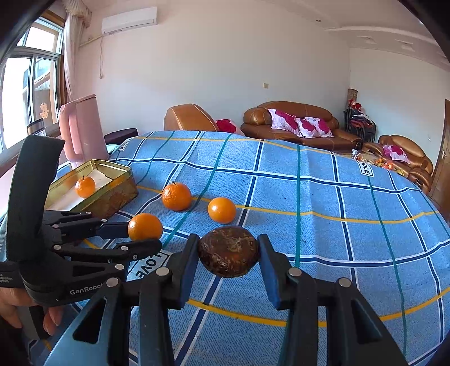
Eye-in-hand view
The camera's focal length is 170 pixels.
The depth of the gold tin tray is 0.237 m.
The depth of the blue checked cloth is 0.216 m.
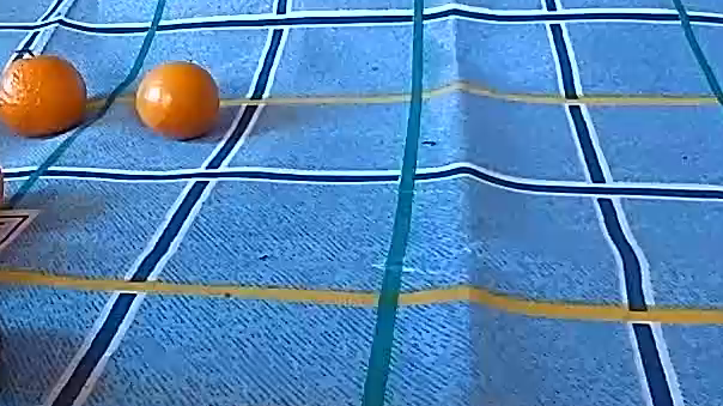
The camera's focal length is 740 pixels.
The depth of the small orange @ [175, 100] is 0.316 m.
